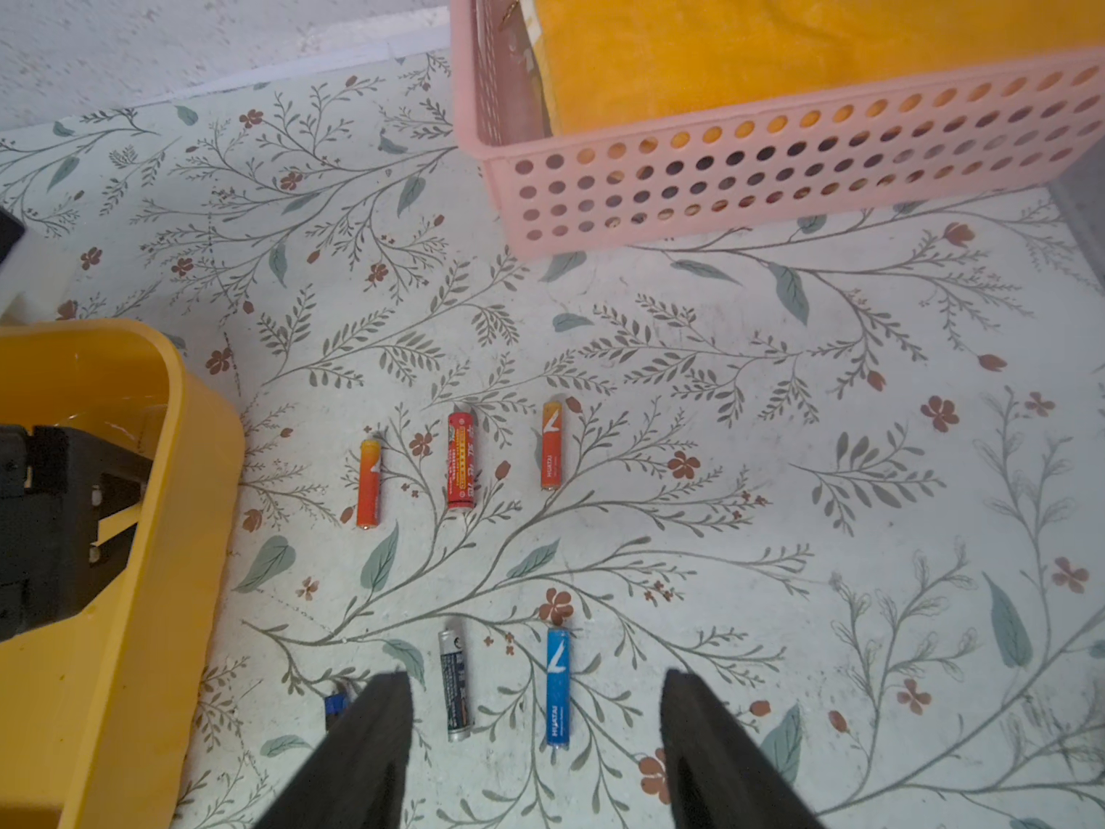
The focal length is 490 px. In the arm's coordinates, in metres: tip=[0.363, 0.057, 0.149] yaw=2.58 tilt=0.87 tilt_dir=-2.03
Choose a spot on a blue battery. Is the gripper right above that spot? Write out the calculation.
Blue battery: at (557, 645)
Where the gripper would land: (573, 674)
Error right in the image ≈ -0.006 m
Error up in the image ≈ 0.012 m
Image right, in the arm's axes = (cos(yaw), sin(yaw)) = (cos(2.58), sin(2.58)) = (-0.846, 0.533)
Image up, in the arm's axes = (-sin(yaw), cos(yaw)) = (-0.533, -0.846)
Move = error right × image right + error up × image up = -0.006 × (-0.846, 0.533) + 0.012 × (-0.533, -0.846) = (-0.001, -0.013) m
Goal = tip + move = (0.363, 0.057) + (-0.001, -0.013) = (0.362, 0.044) m
Distance to move = √((-0.001)² + (-0.013)²) = 0.013 m
Lined up (within 0.02 m)? 0.013 < 0.02, so yes
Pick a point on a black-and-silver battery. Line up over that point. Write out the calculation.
Black-and-silver battery: at (450, 642)
Where the gripper would land: (573, 674)
Error right in the image ≈ -0.055 m
Error up in the image ≈ 0.012 m
Image right, in the arm's axes = (cos(yaw), sin(yaw)) = (cos(2.58), sin(2.58)) = (-0.846, 0.533)
Image up, in the arm's axes = (-sin(yaw), cos(yaw)) = (-0.533, -0.846)
Move = error right × image right + error up × image up = -0.055 × (-0.846, 0.533) + 0.012 × (-0.533, -0.846) = (0.040, -0.039) m
Goal = tip + move = (0.363, 0.057) + (0.040, -0.039) = (0.403, 0.018) m
Distance to move = √(0.040² + (-0.039)²) = 0.056 m
Lined up before the move (within 0.02 m)? 0.056 ≥ 0.02, so no
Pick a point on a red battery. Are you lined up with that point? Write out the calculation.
Red battery: at (461, 422)
Where the gripper would land: (573, 674)
Error right in the image ≈ -0.054 m
Error up in the image ≈ 0.111 m
Image right, in the arm's axes = (cos(yaw), sin(yaw)) = (cos(2.58), sin(2.58)) = (-0.846, 0.533)
Image up, in the arm's axes = (-sin(yaw), cos(yaw)) = (-0.533, -0.846)
Move = error right × image right + error up × image up = -0.054 × (-0.846, 0.533) + 0.111 × (-0.533, -0.846) = (-0.013, -0.123) m
Goal = tip + move = (0.363, 0.057) + (-0.013, -0.123) = (0.350, -0.066) m
Distance to move = √((-0.013)² + (-0.123)²) = 0.124 m
Lined up (within 0.02 m)? 0.124 ≥ 0.02, so no
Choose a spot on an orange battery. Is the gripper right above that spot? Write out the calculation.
Orange battery: at (368, 485)
Where the gripper would land: (573, 674)
Error right in the image ≈ -0.104 m
Error up in the image ≈ 0.082 m
Image right, in the arm's axes = (cos(yaw), sin(yaw)) = (cos(2.58), sin(2.58)) = (-0.846, 0.533)
Image up, in the arm's axes = (-sin(yaw), cos(yaw)) = (-0.533, -0.846)
Move = error right × image right + error up × image up = -0.104 × (-0.846, 0.533) + 0.082 × (-0.533, -0.846) = (0.044, -0.125) m
Goal = tip + move = (0.363, 0.057) + (0.044, -0.125) = (0.407, -0.068) m
Distance to move = √(0.044² + (-0.125)²) = 0.133 m
Lined up (within 0.02 m)? 0.133 ≥ 0.02, so no
